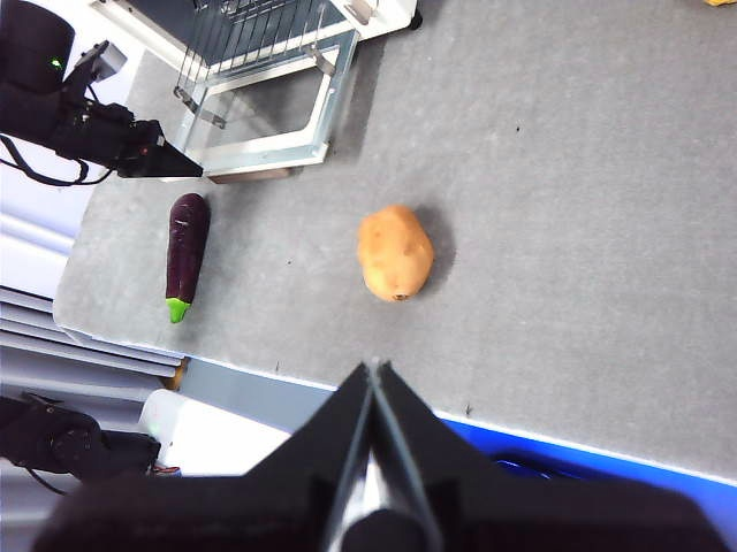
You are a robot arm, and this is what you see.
| the orange-brown potato near (395,247) left/right of gripper | Right |
| fingertips to the orange-brown potato near (395,247) along approach axis | 30 cm |
